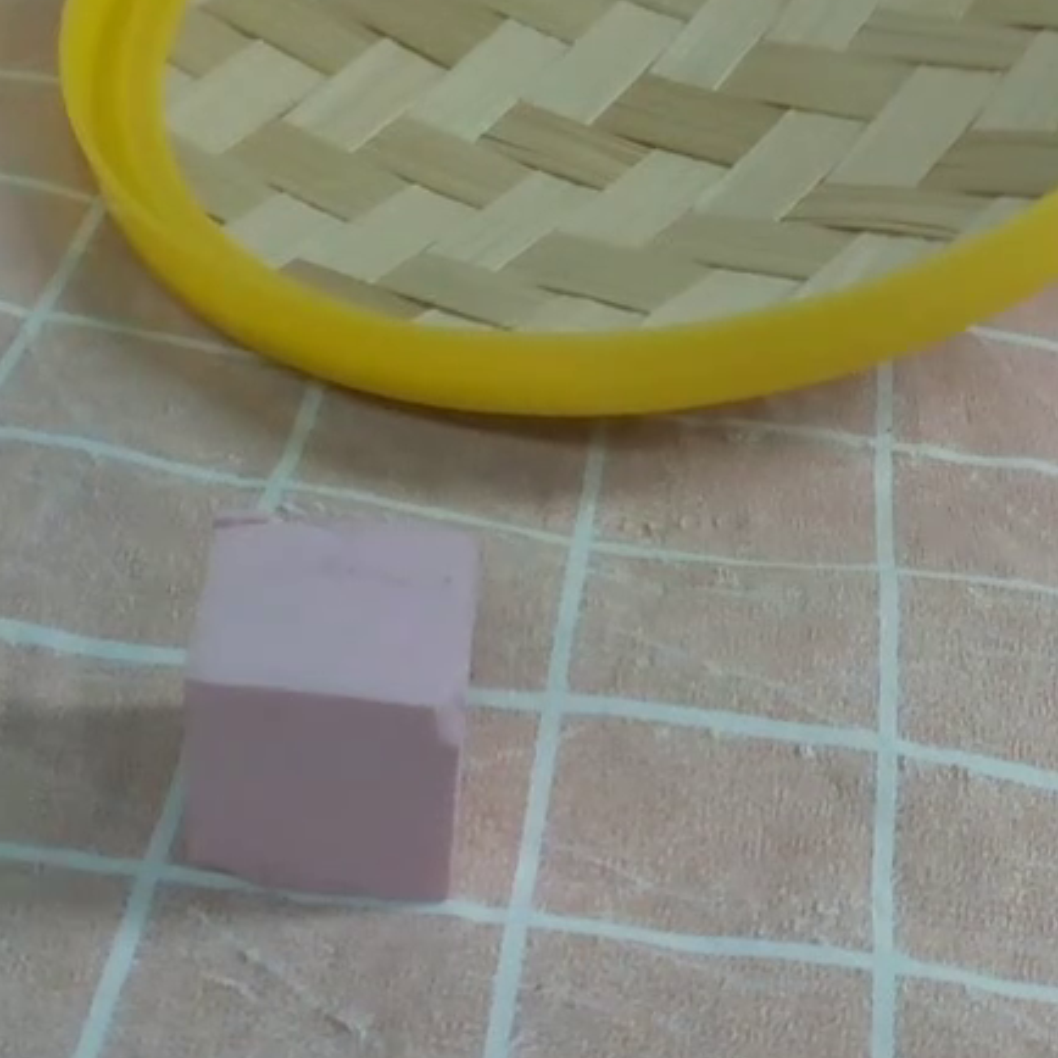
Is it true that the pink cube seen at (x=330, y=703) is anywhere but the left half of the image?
No
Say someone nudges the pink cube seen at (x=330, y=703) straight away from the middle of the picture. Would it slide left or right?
Left
